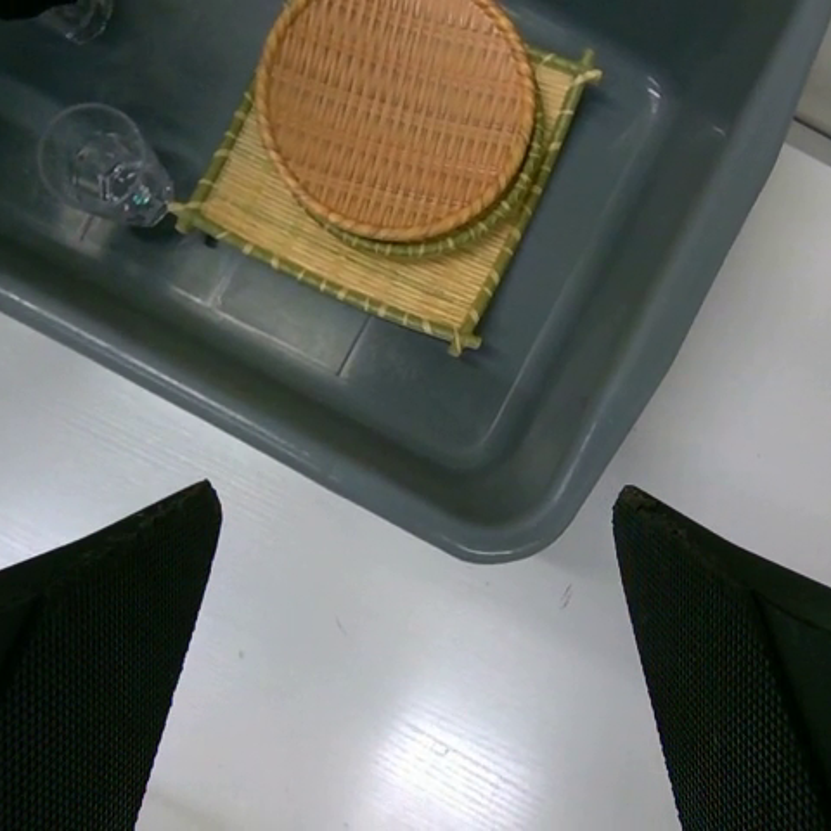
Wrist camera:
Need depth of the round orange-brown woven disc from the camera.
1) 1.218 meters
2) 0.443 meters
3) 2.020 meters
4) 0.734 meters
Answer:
2) 0.443 meters
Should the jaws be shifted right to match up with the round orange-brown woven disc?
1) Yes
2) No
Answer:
2) No
